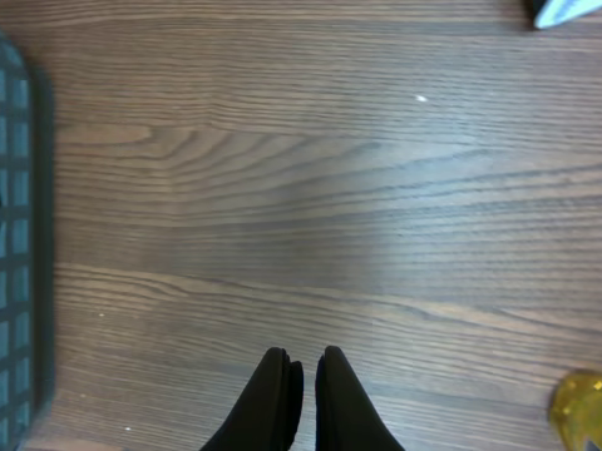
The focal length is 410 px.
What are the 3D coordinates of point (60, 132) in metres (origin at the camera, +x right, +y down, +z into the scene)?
(-0.208, -0.081, 0.347)

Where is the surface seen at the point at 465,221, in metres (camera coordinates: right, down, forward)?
(0.125, -0.003, 0.311)

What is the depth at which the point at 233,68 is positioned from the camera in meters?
0.325

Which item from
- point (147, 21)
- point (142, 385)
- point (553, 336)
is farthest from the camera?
point (142, 385)

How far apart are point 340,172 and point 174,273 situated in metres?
0.161

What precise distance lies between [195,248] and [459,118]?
0.760 feet

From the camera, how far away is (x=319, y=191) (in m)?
0.323

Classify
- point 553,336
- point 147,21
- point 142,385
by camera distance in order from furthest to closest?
point 142,385, point 147,21, point 553,336

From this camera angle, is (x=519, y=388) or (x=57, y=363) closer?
(x=519, y=388)

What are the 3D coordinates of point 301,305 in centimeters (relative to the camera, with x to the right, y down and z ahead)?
(0.0, 6.5, 33.1)

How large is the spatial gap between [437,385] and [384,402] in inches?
1.73

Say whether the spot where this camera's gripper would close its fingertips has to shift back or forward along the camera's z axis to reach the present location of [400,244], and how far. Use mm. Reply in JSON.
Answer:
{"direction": "forward", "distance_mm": 223}

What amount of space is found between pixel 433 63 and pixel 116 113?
0.258 meters

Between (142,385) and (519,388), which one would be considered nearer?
(519,388)

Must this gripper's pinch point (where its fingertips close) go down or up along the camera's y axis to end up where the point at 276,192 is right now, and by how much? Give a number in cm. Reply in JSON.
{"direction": "up", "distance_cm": 6.1}

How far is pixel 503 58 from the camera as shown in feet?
0.982

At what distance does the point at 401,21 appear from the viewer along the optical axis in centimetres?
30.6

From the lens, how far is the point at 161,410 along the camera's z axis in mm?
352

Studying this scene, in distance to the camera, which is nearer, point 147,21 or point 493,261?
point 493,261

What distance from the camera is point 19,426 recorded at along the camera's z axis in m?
0.305

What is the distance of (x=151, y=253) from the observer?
1.126 ft

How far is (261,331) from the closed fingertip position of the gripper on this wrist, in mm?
249

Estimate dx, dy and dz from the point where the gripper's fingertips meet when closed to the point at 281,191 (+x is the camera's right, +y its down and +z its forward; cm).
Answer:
(-1.3, -6.2, 23.1)

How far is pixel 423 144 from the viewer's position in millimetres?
311

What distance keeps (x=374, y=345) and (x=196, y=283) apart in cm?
15.4

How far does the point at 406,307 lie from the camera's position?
12.61 inches

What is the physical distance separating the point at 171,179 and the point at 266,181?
0.081 metres
